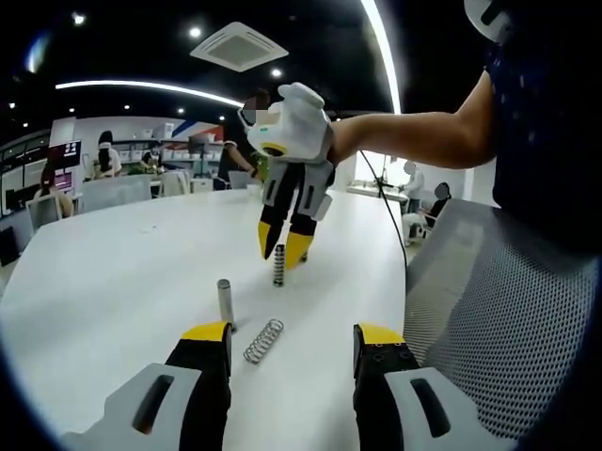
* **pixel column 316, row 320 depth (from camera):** 0.21 m.
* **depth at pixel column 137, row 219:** 0.50 m.
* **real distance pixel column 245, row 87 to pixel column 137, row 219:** 4.04 m.
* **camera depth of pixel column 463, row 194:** 3.15 m.
